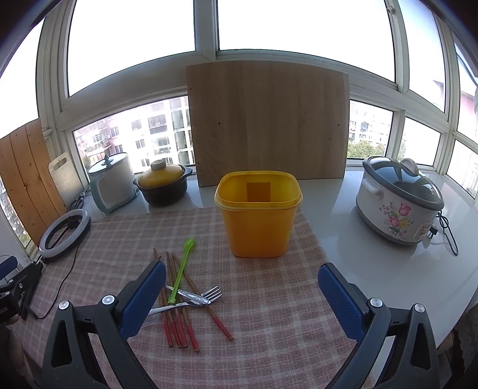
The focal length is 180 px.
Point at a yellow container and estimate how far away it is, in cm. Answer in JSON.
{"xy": [257, 203], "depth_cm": 27.4}
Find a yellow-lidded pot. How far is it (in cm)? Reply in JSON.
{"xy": [161, 173], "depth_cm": 50.0}
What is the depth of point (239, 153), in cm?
57.0
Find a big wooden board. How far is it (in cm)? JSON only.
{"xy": [259, 115], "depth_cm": 51.3}
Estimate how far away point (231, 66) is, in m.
0.430
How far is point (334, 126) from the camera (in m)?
0.537
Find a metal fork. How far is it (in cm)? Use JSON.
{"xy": [213, 293], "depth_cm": 29.9}
